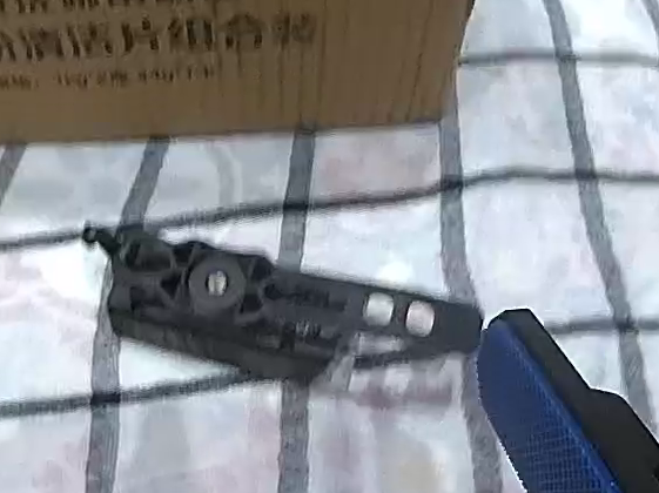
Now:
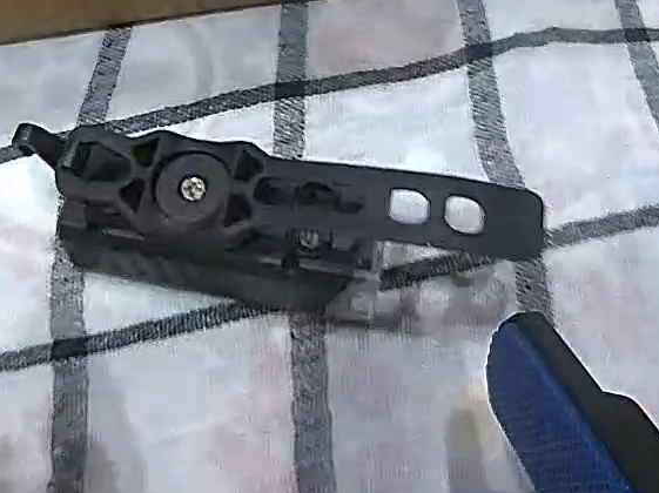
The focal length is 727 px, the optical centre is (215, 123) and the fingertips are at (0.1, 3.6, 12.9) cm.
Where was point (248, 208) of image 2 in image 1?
[258, 302]
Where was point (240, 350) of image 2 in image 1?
[241, 409]
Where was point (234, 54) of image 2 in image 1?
[252, 174]
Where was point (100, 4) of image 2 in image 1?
[145, 121]
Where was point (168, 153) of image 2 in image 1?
[200, 254]
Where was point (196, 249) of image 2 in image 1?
[215, 328]
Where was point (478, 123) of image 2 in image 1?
[444, 245]
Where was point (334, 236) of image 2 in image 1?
[321, 327]
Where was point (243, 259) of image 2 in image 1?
[249, 338]
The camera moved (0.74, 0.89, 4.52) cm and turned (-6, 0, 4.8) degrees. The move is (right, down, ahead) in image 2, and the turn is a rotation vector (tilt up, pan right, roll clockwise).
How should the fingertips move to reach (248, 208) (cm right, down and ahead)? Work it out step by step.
Match in image 1: (258, 302)
Lens distortion: small
Corrected for the turn = (258, 302) rotated by (6, 0, -4.8) degrees = (269, 219)
Parallax in x = 269 − 248 = 21 px
Pixels from centre = 269 − 215 = 54 px
Depth = (focal length × move right − pixels from centre × move ahead) ÷ parallax = (727 × 0.74 − 54 × 4.52) ÷ 21 = (537.98 − 244.08) ÷ 21 = 293.9 ÷ 21 = 14.0 cm
Right of the camera = (x − centre x) × depth ÷ focal length = (248 − 215) × 14.0 ÷ 727 = 0.6 cm
Down from the camera = (y − centre y) × depth ÷ focal length = (208 − 123) × 14.0 ÷ 727 = 1.6 cm
Offset = (right, down, depth) − fingertips = (0.6, 1.6, 14.0) − (0.1, 3.6, 12.9) = (0.5, -2.0, 1.1) cm
Between the fingers? no
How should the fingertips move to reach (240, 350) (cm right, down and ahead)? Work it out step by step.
Match in image 1: (241, 409)
Lens distortion: too large to triangulate
Estimated depth ≈ 15.1 cm
Right of the camera ≈ 0.5 cm
Down from the camera ≈ 4.9 cm
Offset = (right, down, depth) − fingertips = (0.5, 4.9, 15.1) − (0.1, 3.6, 12.9) = (0.4, 1.3, 2.2) cm
Between the fingers? no
